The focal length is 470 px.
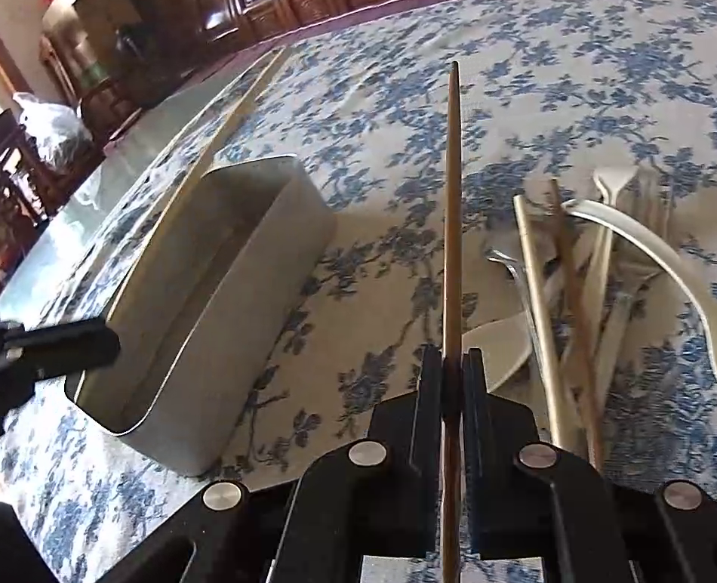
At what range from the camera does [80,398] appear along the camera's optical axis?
0.866ft

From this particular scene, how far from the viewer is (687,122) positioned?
0.230 m

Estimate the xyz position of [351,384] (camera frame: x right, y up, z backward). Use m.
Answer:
(-0.004, -0.046, -0.230)

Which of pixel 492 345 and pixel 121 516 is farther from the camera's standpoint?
pixel 121 516

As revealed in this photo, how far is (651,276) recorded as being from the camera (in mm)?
183

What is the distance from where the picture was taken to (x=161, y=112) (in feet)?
3.065

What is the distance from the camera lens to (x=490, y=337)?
0.670 feet

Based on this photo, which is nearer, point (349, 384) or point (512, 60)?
point (349, 384)

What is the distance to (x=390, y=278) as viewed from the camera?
0.868 feet

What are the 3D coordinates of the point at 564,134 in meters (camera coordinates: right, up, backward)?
(0.135, 0.105, -0.276)

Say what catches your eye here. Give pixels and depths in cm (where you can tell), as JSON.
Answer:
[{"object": "dark brown chopstick", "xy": [451, 222]}, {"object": "pale chopstick", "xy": [540, 321], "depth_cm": 18.2}, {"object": "tray", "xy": [204, 313]}]

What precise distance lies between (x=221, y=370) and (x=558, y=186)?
0.708ft

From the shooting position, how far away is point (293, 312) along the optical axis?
11.17 inches

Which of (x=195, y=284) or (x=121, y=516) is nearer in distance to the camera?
(x=121, y=516)

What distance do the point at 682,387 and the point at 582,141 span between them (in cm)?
18.0

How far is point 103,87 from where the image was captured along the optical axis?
5.235 feet

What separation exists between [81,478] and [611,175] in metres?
0.401

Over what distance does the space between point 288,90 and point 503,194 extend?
41.5 cm
